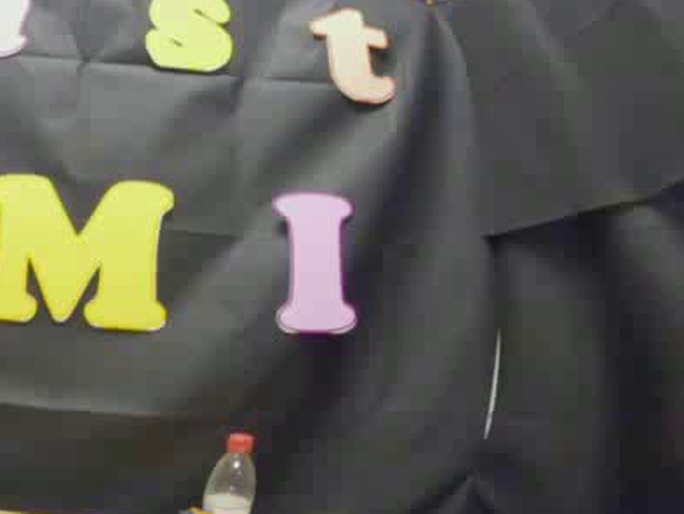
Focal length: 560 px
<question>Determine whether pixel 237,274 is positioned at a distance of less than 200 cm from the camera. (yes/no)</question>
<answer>yes</answer>
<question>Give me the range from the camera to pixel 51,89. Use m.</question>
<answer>It's about 0.976 m away.</answer>
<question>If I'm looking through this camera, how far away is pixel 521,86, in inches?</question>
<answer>Around 45.6 in.</answer>
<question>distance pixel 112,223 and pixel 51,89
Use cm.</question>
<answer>My estimate is 35.2 cm.</answer>
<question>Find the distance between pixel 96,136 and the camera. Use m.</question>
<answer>The camera is 1.000 m from pixel 96,136.</answer>
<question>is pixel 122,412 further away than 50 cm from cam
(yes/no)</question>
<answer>yes</answer>
